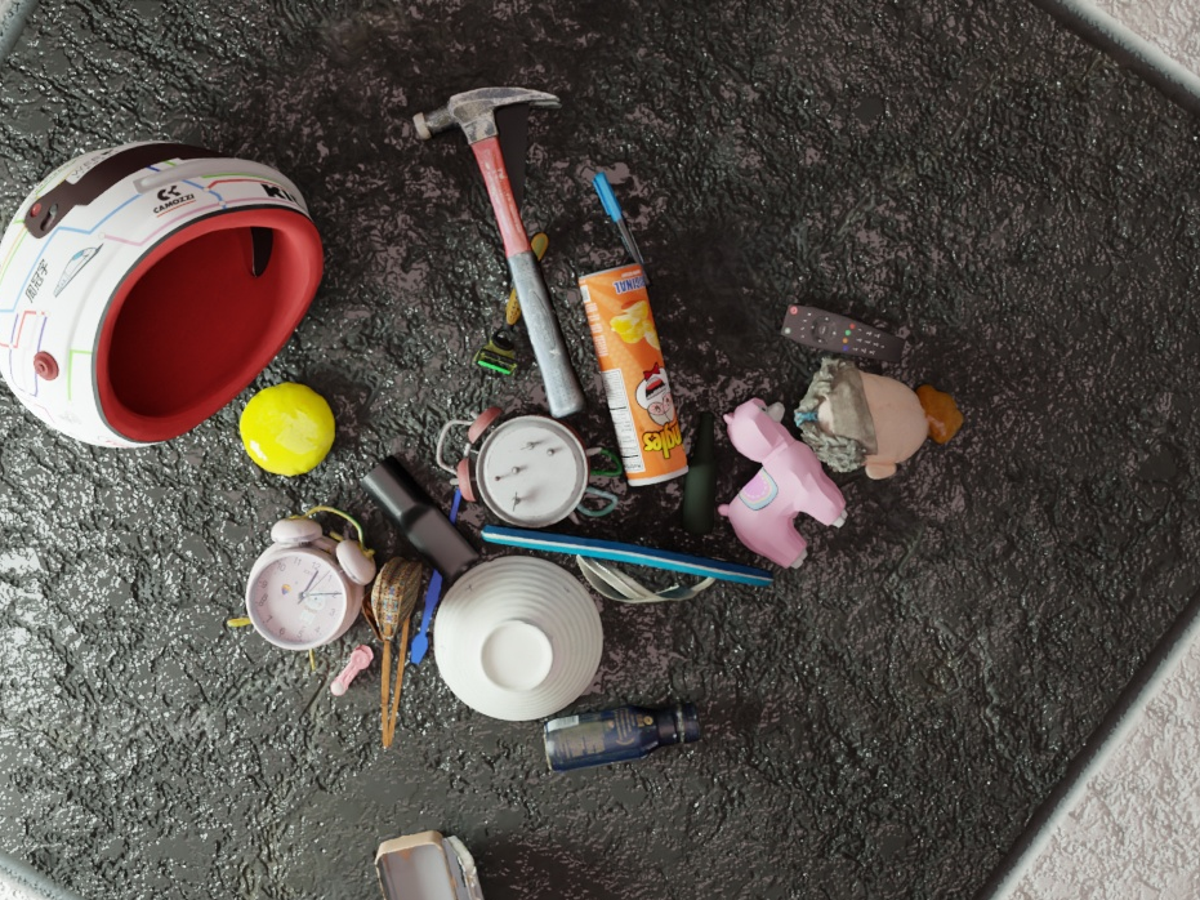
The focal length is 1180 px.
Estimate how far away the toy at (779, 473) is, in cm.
118.2
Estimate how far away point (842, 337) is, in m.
1.186
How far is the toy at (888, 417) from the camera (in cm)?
117.4
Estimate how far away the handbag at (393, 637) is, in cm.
119.6
